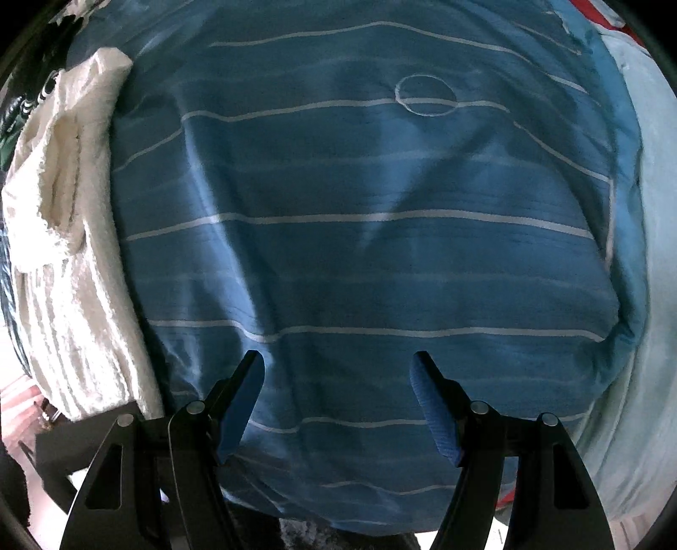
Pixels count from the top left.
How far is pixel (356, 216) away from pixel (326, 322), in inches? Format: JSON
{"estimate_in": 2.3}
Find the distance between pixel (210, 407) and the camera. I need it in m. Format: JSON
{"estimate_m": 0.074}
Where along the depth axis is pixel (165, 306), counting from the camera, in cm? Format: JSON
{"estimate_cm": 15.6}
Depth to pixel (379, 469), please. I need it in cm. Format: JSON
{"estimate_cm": 16.6}
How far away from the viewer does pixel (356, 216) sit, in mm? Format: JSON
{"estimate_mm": 126}
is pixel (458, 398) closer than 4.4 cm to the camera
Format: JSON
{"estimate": false}
